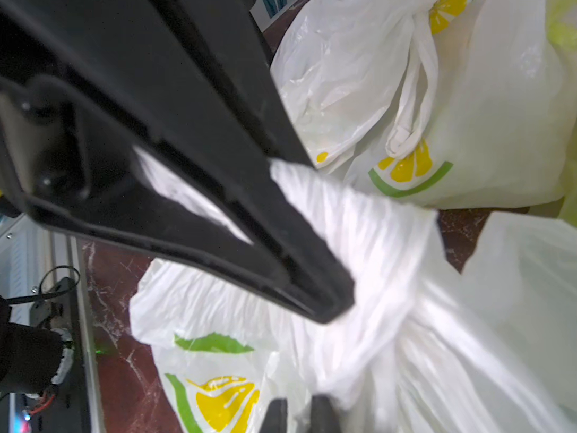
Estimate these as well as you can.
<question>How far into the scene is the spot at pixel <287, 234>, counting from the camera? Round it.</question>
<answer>~6cm</answer>
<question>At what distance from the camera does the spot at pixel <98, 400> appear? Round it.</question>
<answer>~39cm</answer>
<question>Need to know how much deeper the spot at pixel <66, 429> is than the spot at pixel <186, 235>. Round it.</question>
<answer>~29cm</answer>
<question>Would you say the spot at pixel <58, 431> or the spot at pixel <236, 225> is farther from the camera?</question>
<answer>the spot at pixel <58, 431></answer>
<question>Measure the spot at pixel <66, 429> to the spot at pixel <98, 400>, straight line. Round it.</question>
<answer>~4cm</answer>
